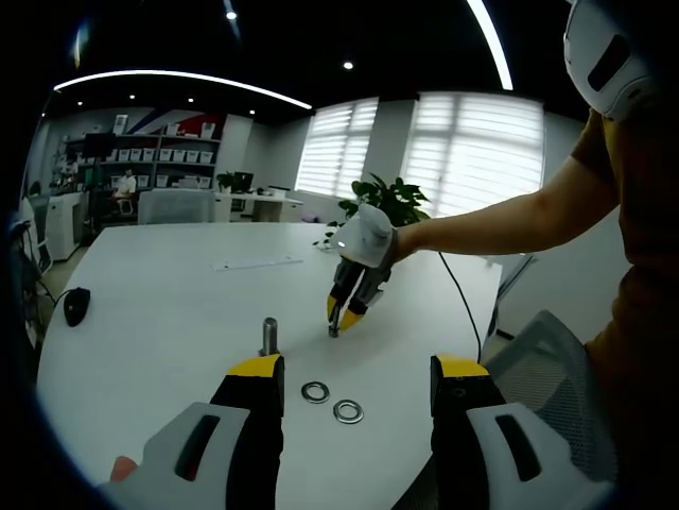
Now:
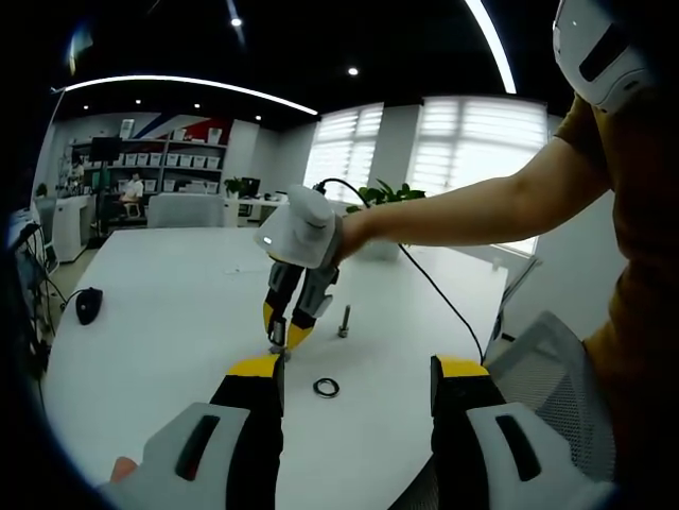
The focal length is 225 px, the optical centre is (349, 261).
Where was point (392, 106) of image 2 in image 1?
[387, 101]
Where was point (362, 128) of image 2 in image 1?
[356, 122]
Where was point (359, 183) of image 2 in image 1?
[352, 177]
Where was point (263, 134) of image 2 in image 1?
[257, 128]
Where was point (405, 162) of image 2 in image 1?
[399, 156]
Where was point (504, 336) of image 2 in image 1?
[499, 332]
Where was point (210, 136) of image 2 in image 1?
[203, 131]
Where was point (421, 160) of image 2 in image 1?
[416, 155]
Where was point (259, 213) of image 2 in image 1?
[252, 207]
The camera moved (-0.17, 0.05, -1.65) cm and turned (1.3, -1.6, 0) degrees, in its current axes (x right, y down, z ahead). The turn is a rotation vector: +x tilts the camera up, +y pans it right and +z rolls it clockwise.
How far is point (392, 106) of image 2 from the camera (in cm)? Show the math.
Match in image 1: (387, 101)
Lens distortion: too large to triangulate
Depth by eye ≈ 246.8 cm
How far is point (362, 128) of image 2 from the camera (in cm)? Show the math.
Match in image 1: (356, 122)
Lens distortion: too large to triangulate
Depth by eye ≈ 294.3 cm
